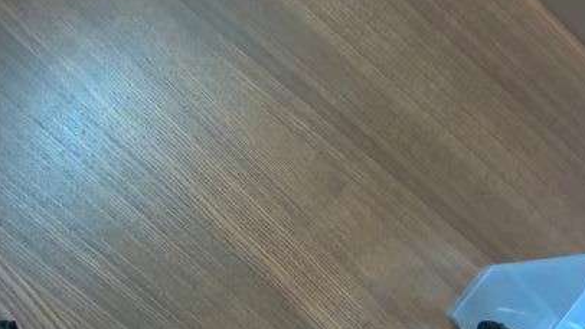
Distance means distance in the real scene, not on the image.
<question>What's the spatial distance between pixel [113, 254] and pixel [264, 279]? A rough figure will do. Don't use digits.</question>
<answer>one hundred fifteen millimetres</answer>
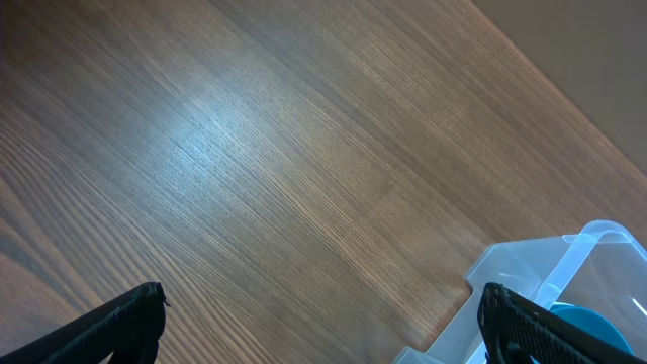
<question>What's the spatial distance between pixel [371, 262] and pixel [497, 254]? A rough figure will do. Don't use digits.</question>
<answer>one hundred fifty-five millimetres</answer>
